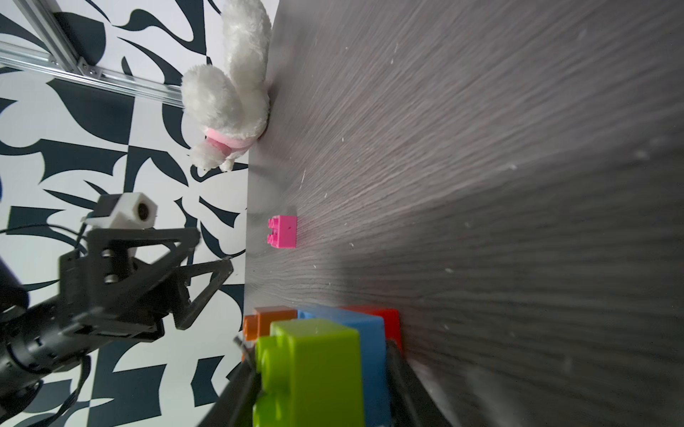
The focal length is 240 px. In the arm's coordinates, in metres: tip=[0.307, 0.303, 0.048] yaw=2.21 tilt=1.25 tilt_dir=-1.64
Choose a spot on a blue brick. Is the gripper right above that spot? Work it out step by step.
Blue brick: pixel (372, 332)
Going straight down, the gripper lands at: (400, 342)
Gap right in the picture ≈ 0.017 m, ignoring height (the point only appears left of the landing spot because of the viewpoint)
Gap up in the picture ≈ 0.010 m
Picture right, in the arm's axes = (cos(yaw), sin(yaw)) = (cos(2.21), sin(2.21)) = (-0.597, 0.803)
Picture up, in the arm's axes = (-sin(yaw), cos(yaw)) = (-0.803, -0.597)
Move = gap right × picture right + gap up × picture up = 0.017 × (-0.597, 0.803) + 0.010 × (-0.803, -0.597) = (-0.018, 0.008) m
Goal = tip + move = (0.307, 0.303) + (-0.018, 0.008) = (0.289, 0.311) m
Length of the move = √((-0.018)² + 0.008²) = 0.01970 m
Lined up (within 0.02 m)? 0.01970 < 0.02, so yes
